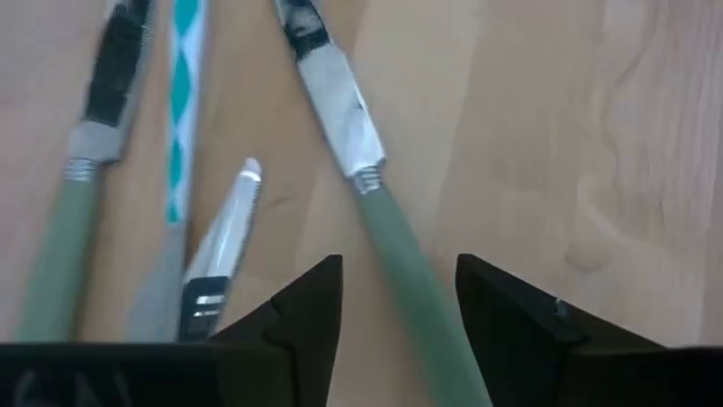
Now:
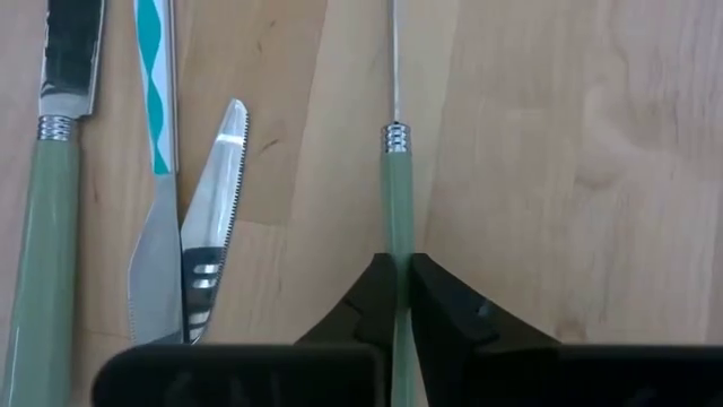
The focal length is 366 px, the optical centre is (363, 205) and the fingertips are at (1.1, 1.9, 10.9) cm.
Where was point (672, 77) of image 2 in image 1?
[657, 173]
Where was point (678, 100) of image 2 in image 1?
[664, 192]
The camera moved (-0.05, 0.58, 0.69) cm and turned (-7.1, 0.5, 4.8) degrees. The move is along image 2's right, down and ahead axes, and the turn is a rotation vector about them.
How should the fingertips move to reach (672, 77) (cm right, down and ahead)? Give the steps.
Match in image 1: (657, 173)
Lens distortion: small
With the camera's turn undone = (657, 173) rotated by (7.1, -0.5, -4.8) degrees = (653, 102)
Shift in y = 102 - 77 = 25 px
Pixels from centre = 102 - 205 = -103 px
Depth = (focal length * move down - pixels from centre * move ahead) / shift = (366 * 0.58 - (-103) * 0.69) / 25 = (212.28 - (-71.07)) / 25 = 283.35 / 25 = 11.3 cm
Right of the camera ≈ 9.7 cm
Down from the camera ≈ -4.0 cm
From the fingertips = (right, down, depth) - fingertips = (9.7, -4.0, 11.3) - (1.1, 1.9, 10.9) = (8.6, -5.9, 0.4) cm
If I closed now, would that point be between the fingertips? no
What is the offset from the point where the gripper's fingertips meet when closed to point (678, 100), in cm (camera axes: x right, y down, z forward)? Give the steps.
Match in image 1: (664, 192)
Lens distortion: small
With the camera's turn undone = (664, 192) rotated by (7.1, -0.5, -4.8) degrees = (660, 121)
Shift in y = 121 - 100 = 21 px
Pixels from centre = 121 - 205 = -84 px
Depth = (focal length * move down - pixels from centre * move ahead) / shift = (366 * 0.58 - (-84) * 0.69) / 21 = (212.28 - (-57.96)) / 21 = 270.24 / 21 = 12.9 cm
Right of the camera ≈ 11.3 cm
Down from the camera ≈ -3.8 cm
From the fingertips = (right, down, depth) - fingertips = (11.3, -3.8, 12.9) - (1.1, 1.9, 10.9) = (10.2, -5.7, 2.0) cm
If I closed now, would that point be between the fingertips? no
